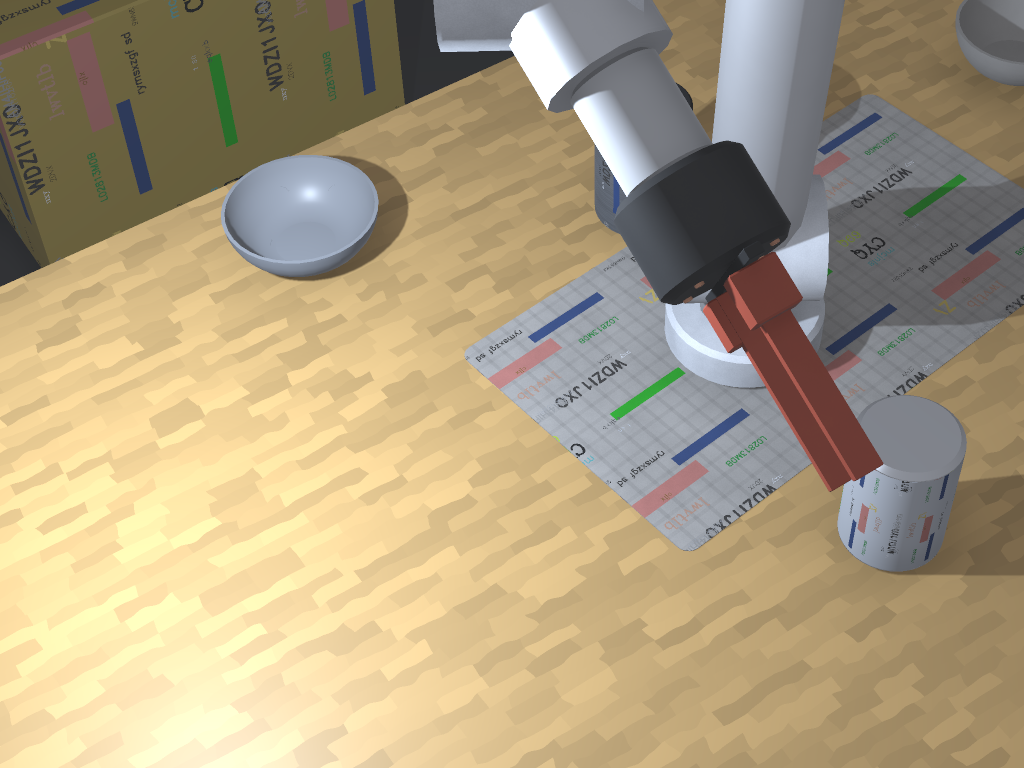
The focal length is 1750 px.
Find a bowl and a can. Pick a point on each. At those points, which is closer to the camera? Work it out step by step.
Bowl: pixel (300, 214), depth ≈ 146.8 cm
Can: pixel (906, 487), depth ≈ 114.0 cm
Depths: 114.0 < 146.8
Closer: can
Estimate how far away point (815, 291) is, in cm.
126.9
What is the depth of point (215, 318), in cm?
139.9
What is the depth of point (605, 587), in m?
1.216
